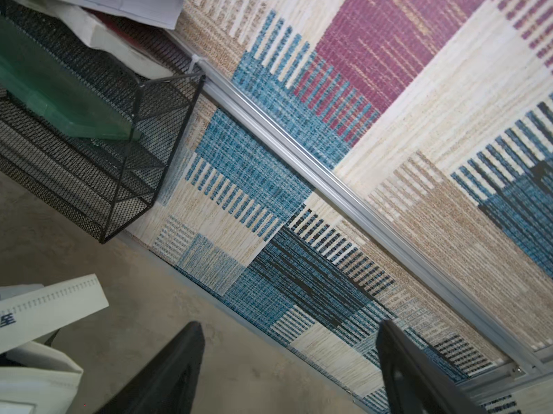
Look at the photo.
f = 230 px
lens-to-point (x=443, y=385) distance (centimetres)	6
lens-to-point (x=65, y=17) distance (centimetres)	21
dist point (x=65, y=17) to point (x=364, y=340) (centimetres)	69
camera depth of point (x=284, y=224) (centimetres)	47
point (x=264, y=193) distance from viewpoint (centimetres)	45
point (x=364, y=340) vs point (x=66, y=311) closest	point (x=66, y=311)
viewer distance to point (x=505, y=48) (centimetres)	27
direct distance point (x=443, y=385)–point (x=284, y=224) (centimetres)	41
